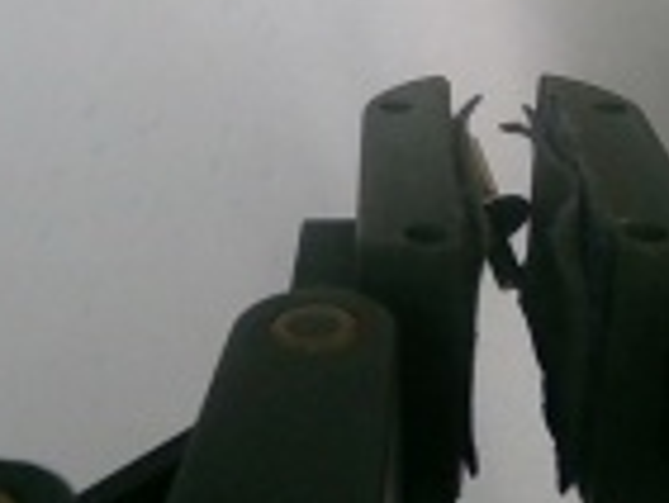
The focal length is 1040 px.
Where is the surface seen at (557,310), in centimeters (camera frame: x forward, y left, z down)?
(8.9, -1.9, 0.5)

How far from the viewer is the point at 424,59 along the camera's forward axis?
0.158 metres

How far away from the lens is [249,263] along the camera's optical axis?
0.167m

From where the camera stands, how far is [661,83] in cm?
15.1

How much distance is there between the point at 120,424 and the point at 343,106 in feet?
0.208

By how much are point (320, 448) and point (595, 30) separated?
0.108m

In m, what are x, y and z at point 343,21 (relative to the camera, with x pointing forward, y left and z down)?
(0.160, -0.002, -0.036)

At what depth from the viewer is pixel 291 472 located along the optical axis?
6.1 cm

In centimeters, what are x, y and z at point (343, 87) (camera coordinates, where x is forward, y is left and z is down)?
(16.1, -0.2, -2.6)

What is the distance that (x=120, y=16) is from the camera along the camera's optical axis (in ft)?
0.548

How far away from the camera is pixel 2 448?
17.9 cm

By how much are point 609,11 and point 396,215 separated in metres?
0.085

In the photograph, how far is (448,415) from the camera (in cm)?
8.1

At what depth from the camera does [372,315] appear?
75mm

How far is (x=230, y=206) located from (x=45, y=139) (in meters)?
0.033

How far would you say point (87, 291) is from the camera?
6.82 inches
